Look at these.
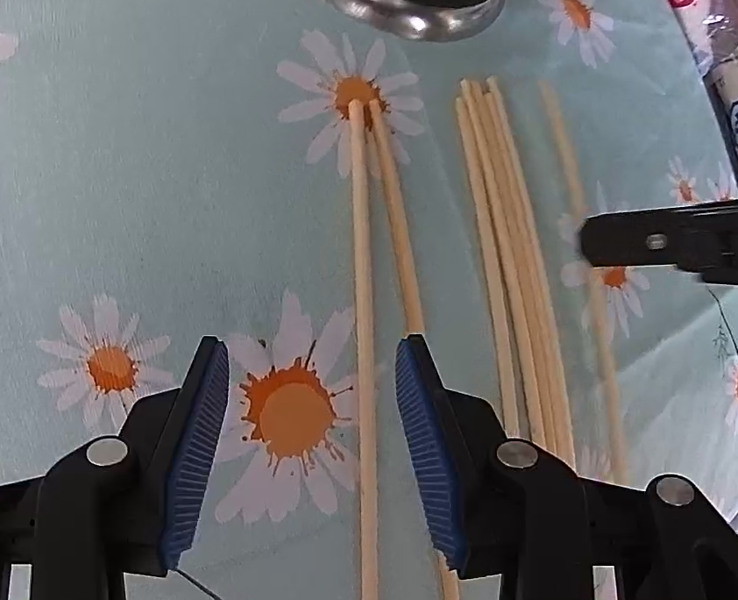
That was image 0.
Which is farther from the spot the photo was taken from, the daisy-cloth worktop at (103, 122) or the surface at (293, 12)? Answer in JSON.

{"estimate": "surface at (293, 12)"}

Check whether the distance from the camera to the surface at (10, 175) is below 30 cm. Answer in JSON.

{"estimate": true}

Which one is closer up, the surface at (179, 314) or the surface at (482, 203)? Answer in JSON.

{"estimate": "surface at (179, 314)"}

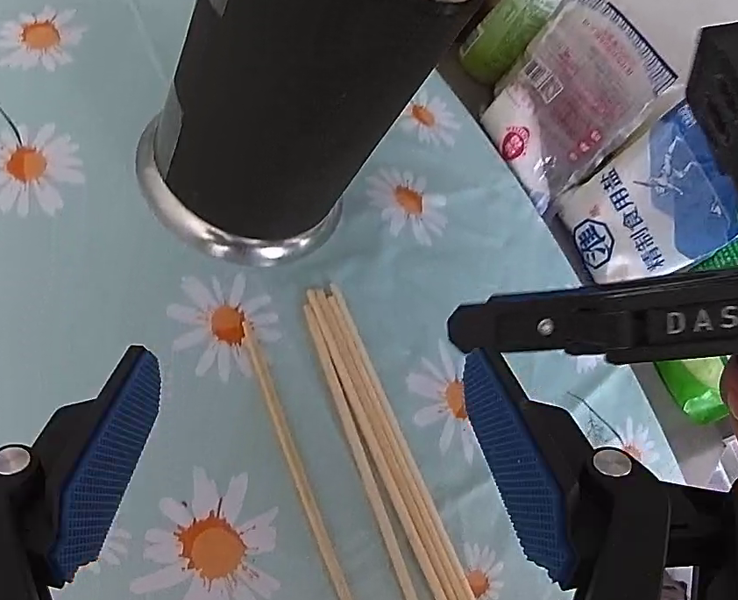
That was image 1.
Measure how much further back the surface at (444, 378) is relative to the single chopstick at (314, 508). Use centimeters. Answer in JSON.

{"estimate_cm": 7.0}

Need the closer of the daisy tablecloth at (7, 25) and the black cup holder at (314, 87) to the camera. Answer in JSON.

{"estimate": "black cup holder"}

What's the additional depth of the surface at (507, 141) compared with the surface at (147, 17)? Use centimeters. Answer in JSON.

{"estimate_cm": 10.5}

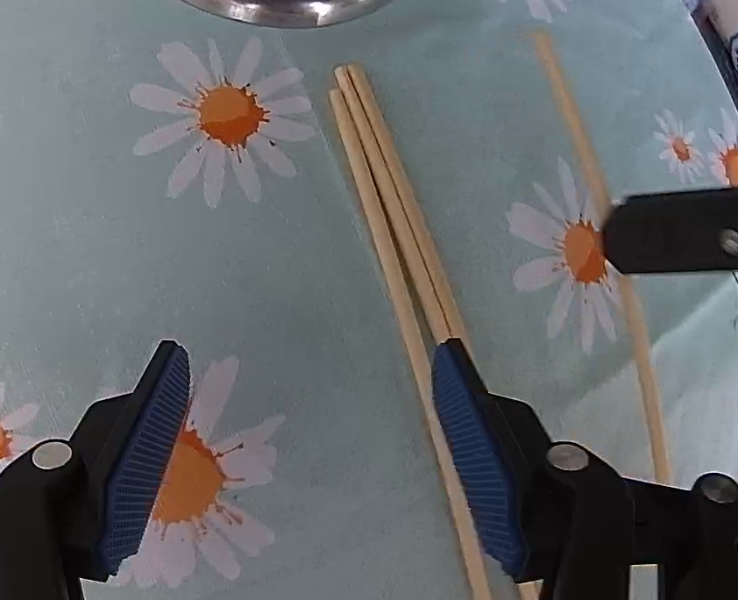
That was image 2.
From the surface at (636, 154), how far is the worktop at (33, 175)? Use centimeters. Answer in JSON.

{"estimate_cm": 22.5}

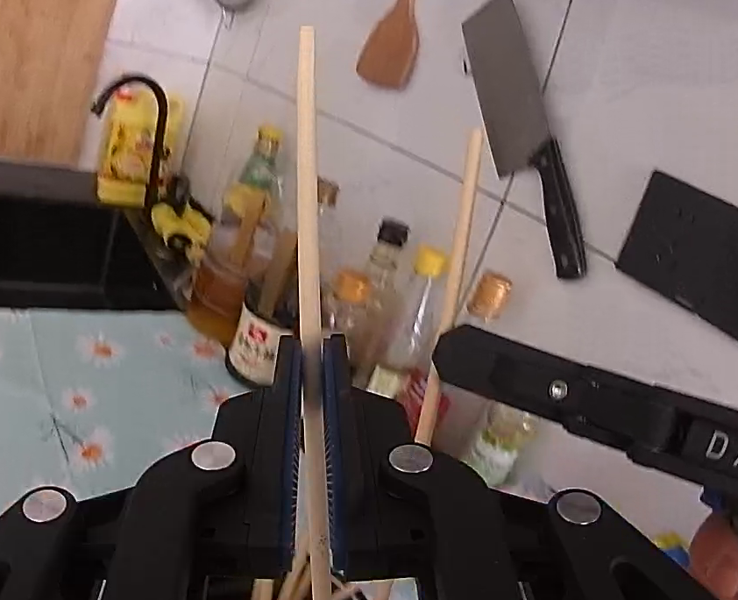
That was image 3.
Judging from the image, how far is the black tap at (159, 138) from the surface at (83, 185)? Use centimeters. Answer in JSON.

{"estimate_cm": 21.6}

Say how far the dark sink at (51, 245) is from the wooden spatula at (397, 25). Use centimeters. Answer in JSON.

{"estimate_cm": 77.7}

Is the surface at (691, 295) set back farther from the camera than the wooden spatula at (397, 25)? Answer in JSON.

{"estimate": false}

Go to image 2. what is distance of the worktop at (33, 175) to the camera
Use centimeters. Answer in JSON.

{"estimate_cm": 12.7}

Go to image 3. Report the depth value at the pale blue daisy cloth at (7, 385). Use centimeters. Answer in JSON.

{"estimate_cm": 46.3}

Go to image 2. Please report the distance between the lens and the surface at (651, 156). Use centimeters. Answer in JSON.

{"estimate_cm": 21.0}

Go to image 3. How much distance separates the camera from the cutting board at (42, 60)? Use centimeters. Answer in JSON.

{"estimate_cm": 79.8}

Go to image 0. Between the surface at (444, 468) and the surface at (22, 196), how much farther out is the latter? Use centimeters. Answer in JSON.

{"estimate_cm": 4.2}

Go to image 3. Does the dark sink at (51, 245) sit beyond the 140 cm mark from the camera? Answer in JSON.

{"estimate": false}

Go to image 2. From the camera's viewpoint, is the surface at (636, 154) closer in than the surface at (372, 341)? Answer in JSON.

{"estimate": false}

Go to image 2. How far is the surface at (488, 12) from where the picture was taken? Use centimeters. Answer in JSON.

{"estimate_cm": 18.8}

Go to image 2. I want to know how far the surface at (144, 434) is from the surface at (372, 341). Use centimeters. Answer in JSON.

{"estimate_cm": 8.0}

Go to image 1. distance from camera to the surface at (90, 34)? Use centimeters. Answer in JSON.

{"estimate_cm": 28.1}

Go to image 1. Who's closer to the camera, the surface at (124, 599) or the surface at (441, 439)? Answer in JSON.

{"estimate": "surface at (124, 599)"}

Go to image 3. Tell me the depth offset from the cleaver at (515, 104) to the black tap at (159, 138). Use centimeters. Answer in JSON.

{"estimate_cm": 41.9}

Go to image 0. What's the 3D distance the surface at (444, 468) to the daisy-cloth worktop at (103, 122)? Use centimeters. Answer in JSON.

{"estimate_cm": 12.9}

